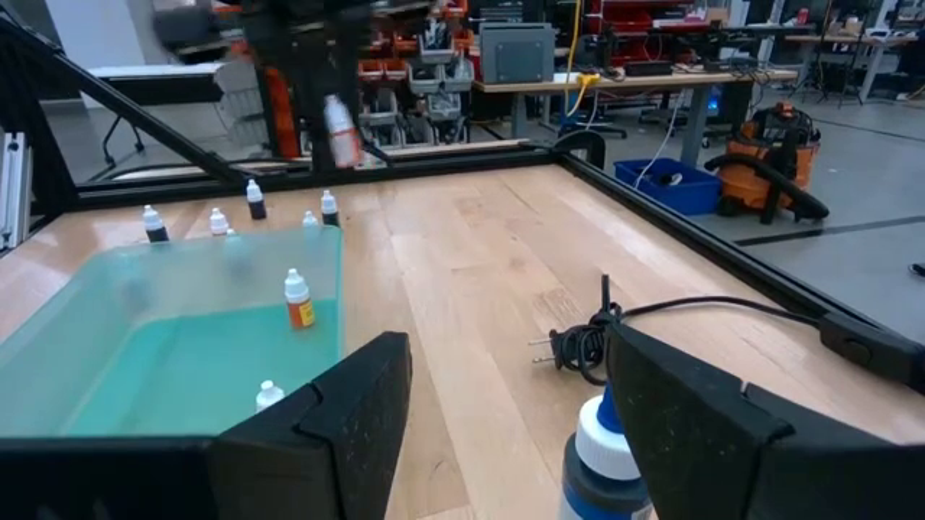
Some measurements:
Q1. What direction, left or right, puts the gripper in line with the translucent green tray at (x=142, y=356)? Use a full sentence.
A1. With respect to the fingers, the translucent green tray at (x=142, y=356) is located on the left.

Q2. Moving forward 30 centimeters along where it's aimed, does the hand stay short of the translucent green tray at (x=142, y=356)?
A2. nope

